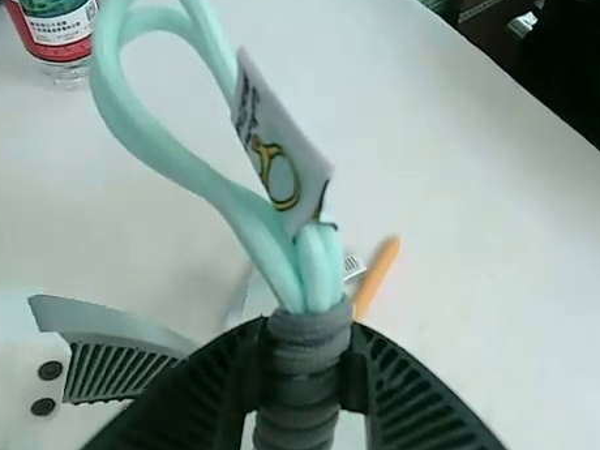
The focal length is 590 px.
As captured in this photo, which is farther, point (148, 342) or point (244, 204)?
point (148, 342)

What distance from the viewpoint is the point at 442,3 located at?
51.92 inches

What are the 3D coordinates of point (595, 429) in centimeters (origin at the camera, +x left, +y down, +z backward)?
(-19.5, 13.5, -37.8)

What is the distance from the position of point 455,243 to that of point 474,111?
5.28 inches

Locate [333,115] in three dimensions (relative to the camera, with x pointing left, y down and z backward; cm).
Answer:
(-2.8, -9.1, -49.2)

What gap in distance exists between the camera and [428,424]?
98mm

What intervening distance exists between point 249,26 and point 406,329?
30.2 cm

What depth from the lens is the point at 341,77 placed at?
0.513m

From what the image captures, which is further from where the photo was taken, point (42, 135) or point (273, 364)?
point (42, 135)

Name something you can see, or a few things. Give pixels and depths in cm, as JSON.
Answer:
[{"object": "grey wrap", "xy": [301, 386], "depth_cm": 12.6}, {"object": "orange pencil", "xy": [376, 273], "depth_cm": 42.1}]

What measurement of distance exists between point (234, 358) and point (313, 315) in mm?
19

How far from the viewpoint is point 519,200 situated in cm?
46.5

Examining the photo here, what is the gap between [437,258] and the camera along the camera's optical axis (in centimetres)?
43.6

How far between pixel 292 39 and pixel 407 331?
0.281 metres

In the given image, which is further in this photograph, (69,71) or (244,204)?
(69,71)

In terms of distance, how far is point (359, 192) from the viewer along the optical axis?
45.9 centimetres

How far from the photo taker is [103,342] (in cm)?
17.5

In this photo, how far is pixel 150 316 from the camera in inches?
15.44
